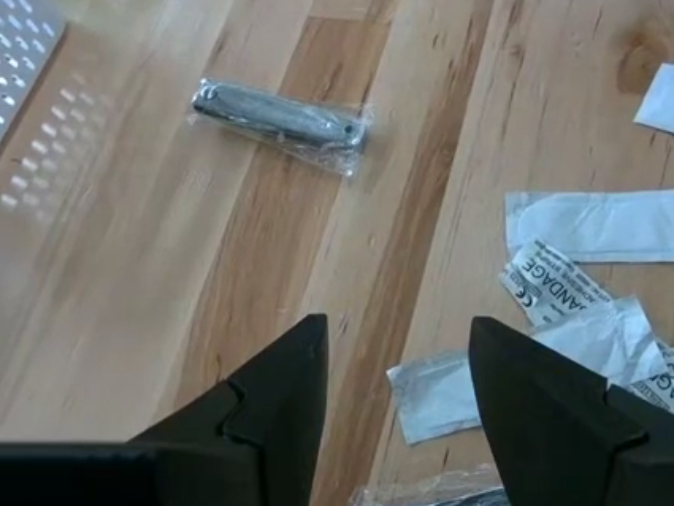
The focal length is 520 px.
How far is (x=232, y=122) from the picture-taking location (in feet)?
0.756

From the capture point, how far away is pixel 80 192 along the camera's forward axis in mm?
249

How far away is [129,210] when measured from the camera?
239mm

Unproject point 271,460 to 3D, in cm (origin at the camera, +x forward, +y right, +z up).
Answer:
(6.2, -0.8, -2.5)

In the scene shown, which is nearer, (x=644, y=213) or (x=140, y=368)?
(x=644, y=213)

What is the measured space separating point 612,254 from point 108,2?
0.948ft

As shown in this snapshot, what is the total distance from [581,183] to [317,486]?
0.149 m

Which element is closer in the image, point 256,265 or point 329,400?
point 329,400

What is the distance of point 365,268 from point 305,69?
0.345 ft

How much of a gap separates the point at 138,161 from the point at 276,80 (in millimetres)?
76

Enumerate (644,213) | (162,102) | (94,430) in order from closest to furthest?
(644,213) → (94,430) → (162,102)

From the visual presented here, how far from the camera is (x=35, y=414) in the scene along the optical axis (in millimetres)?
214

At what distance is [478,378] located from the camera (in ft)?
0.325

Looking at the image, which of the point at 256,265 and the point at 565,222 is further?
the point at 256,265

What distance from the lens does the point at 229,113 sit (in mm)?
229

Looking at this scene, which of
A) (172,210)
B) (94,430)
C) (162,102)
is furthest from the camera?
(162,102)

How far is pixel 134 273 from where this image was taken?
0.744 ft

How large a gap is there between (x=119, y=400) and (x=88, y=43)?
7.67 inches

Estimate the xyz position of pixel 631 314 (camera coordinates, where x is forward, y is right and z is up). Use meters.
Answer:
(0.170, 0.100, -0.021)

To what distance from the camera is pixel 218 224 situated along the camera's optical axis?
22.5 centimetres

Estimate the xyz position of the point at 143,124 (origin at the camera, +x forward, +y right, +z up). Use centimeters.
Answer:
(25.4, -9.4, 6.3)

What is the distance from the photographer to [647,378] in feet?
0.539

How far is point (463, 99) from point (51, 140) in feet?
0.671
